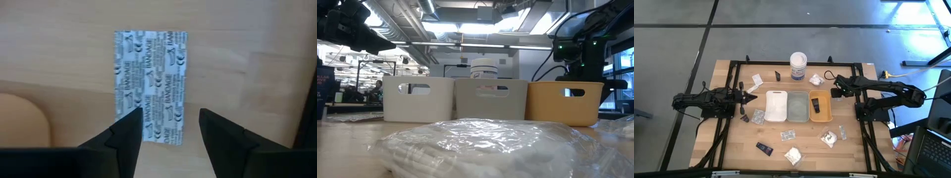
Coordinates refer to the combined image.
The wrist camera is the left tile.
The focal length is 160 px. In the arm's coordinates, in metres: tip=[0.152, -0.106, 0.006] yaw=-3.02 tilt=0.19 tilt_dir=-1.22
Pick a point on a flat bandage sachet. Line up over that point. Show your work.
Flat bandage sachet: at (150, 86)
Going straight down, the gripper lands at: (171, 106)
Offset right in the image ≈ -0.017 m
Offset up in the image ≈ 0.016 m
Image right, in the arm's axes = (cos(yaw), sin(yaw)) = (cos(-3.02), sin(-3.02)) = (-0.993, -0.121)
Image up, in the arm's axes = (-sin(yaw), cos(yaw)) = (0.121, -0.993)
Move = offset right · image right + offset up · image up = -0.017 · (-0.993, -0.121) + 0.016 · (0.121, -0.993) = (0.019, -0.014) m
Goal = tip + move = (0.152, -0.106) + (0.019, -0.014) = (0.171, -0.120) m
Distance to move = √(0.019² + (-0.014)²) = 0.024 m
Lined up already (within 0.02 m)? 0.024 ≥ 0.02, so no
